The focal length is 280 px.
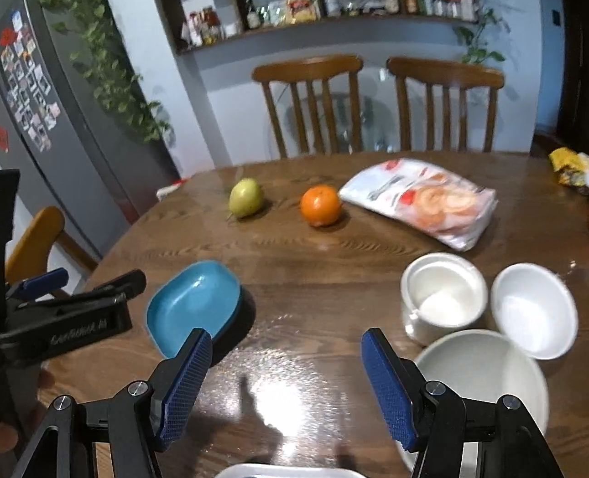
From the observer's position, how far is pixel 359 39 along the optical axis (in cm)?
98.4

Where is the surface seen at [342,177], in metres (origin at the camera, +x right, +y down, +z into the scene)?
(0.087, -0.112, 0.501)

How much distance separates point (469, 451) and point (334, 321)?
204 millimetres

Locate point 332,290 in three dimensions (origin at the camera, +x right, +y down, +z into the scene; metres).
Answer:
(0.046, 0.061, 0.331)

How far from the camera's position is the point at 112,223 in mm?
1103

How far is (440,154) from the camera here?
1.675 feet

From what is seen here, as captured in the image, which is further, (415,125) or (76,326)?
(415,125)

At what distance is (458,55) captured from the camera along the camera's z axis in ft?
3.006

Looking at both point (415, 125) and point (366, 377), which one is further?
point (415, 125)

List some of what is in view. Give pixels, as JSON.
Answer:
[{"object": "white bowls", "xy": [534, 310]}]

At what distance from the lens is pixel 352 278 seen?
339 mm

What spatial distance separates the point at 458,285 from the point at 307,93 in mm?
1028

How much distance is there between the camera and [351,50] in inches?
40.58

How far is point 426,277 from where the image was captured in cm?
26.3

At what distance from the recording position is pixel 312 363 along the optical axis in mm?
269

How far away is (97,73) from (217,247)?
108.2cm

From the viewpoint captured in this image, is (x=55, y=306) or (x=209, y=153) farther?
(x=209, y=153)

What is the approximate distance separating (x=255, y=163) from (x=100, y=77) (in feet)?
3.041
